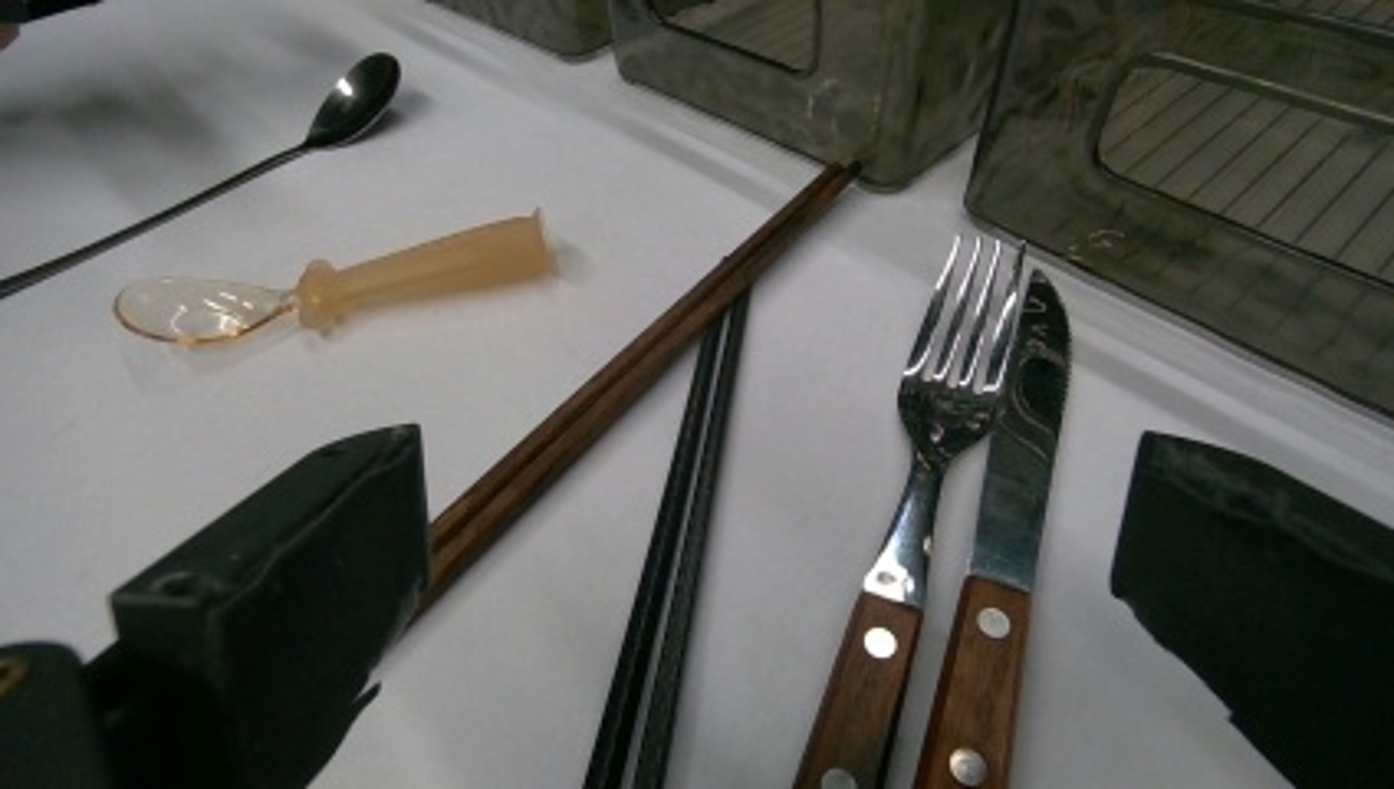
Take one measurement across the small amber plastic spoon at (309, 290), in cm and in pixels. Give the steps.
Physical size ~ 14.4 cm
Opposite edges: (124, 322), (548, 251)
Apparent size = sqrt((548 - 124)**2 + (322 - 251)**2) = 430 px
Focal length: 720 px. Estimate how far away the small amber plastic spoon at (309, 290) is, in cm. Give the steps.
Distance = focal length * physical size / apparent size = 720 * 14.4 / 430 = 24.1 cm
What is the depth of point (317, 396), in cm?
20.3
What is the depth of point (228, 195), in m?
0.281
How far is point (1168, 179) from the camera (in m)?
0.174
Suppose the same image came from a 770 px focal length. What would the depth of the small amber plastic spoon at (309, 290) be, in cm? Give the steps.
Distance = focal length * physical size / apparent size = 770 * 14.4 / 430 = 25.8 cm
